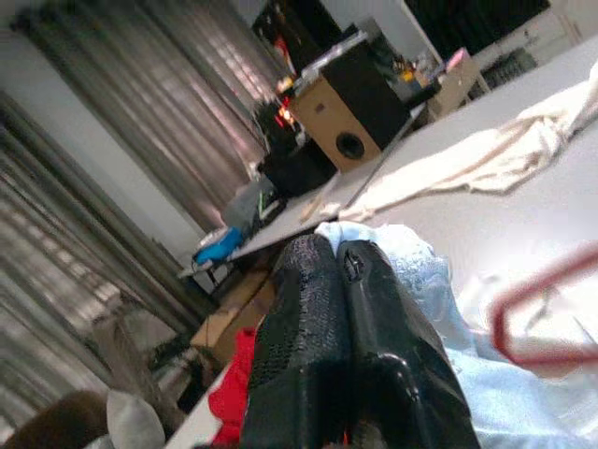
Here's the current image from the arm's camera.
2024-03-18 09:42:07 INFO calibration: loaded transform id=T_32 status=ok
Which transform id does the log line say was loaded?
T_32
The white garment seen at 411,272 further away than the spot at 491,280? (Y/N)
N
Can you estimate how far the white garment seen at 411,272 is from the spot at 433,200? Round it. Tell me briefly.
That's roughly 64 cm.
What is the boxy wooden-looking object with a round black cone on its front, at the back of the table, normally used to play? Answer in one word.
Sound
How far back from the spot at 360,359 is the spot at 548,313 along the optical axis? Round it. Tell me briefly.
29 cm, approximately.
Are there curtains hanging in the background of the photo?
Yes, there are.
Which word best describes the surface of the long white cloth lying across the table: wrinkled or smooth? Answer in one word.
Wrinkled
